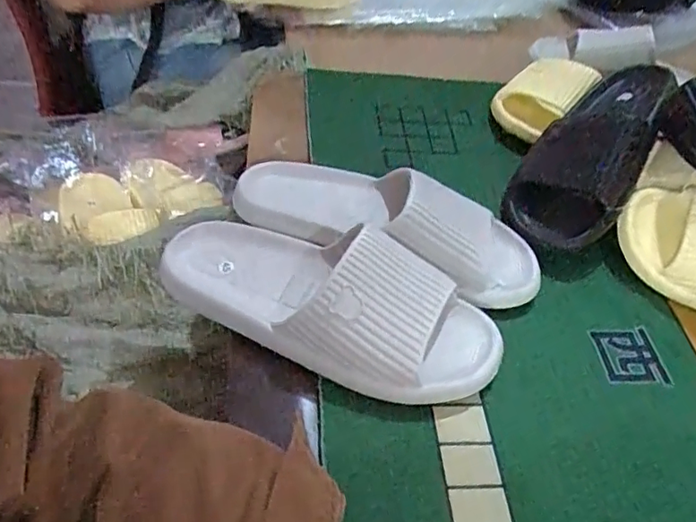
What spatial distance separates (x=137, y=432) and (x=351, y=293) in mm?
176

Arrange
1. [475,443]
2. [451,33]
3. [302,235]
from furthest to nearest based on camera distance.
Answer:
[451,33], [302,235], [475,443]

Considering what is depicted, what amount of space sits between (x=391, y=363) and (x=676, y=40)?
3.096 feet

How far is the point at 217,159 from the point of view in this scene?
0.889 metres

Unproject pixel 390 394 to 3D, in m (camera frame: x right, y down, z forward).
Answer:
(0.031, 0.098, 0.413)

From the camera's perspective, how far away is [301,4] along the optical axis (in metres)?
0.836

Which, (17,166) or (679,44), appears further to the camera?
(679,44)

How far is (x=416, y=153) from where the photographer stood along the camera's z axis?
679mm

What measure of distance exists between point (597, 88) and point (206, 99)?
0.560 meters

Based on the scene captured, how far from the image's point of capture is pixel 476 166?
2.341 feet

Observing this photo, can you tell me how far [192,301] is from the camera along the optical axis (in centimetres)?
46.4

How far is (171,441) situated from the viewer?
0.298 meters

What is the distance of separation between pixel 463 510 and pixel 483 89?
529mm

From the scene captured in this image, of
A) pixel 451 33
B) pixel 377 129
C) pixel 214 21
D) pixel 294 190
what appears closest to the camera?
pixel 294 190

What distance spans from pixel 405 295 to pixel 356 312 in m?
0.041

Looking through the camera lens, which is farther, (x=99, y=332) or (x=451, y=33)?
(x=451, y=33)

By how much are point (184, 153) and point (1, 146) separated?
11.09 inches

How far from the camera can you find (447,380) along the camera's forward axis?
16.40 inches

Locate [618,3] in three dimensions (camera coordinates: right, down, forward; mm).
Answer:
(438, -417, 922)

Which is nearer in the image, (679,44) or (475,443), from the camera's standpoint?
(475,443)

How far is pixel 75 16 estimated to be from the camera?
90.8 centimetres

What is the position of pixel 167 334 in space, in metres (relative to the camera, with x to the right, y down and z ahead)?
(-0.184, 0.075, 0.574)

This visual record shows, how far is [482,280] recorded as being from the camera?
1.613ft
